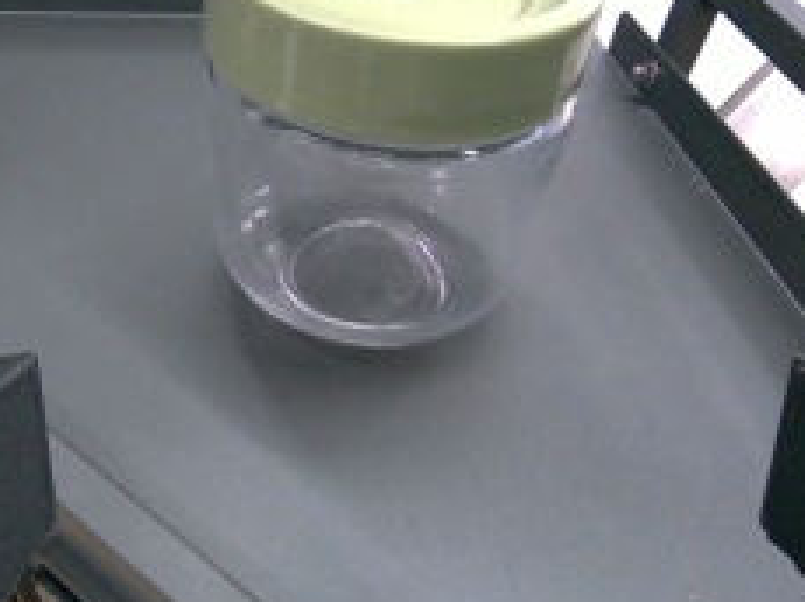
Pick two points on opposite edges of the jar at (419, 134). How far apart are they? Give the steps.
Real size ≈ 7.2 cm
Opposite edges: (211, 134), (565, 134)
Apparent size = 565 - 211 = 354 px
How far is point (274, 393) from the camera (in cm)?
18.1
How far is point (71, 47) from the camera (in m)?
0.278
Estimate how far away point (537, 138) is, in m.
0.146
